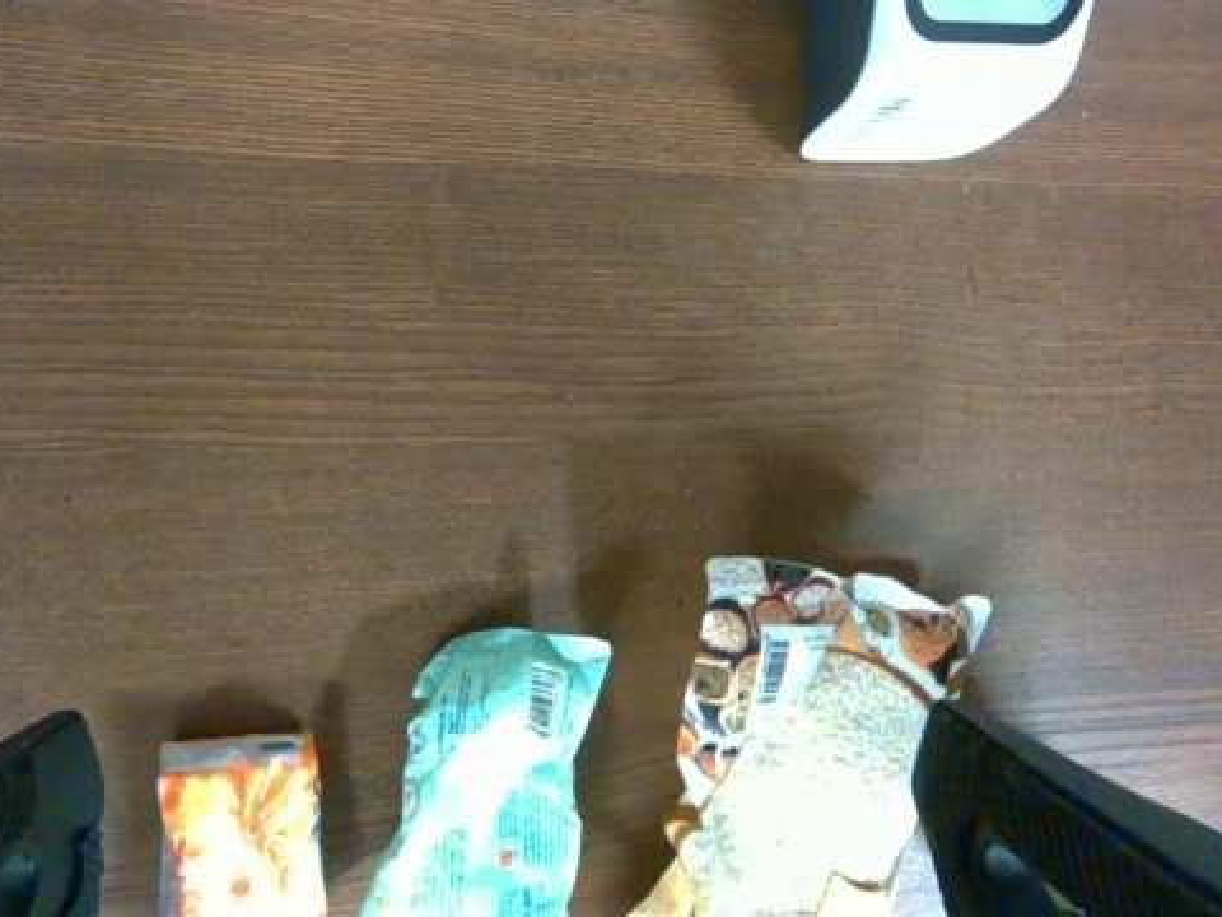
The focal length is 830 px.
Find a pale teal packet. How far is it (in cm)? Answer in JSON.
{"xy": [479, 857], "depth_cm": 28.7}
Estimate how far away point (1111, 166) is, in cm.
38.2
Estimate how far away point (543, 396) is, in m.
0.32
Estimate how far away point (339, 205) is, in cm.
30.3
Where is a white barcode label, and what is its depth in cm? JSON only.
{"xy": [548, 678], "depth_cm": 29.0}
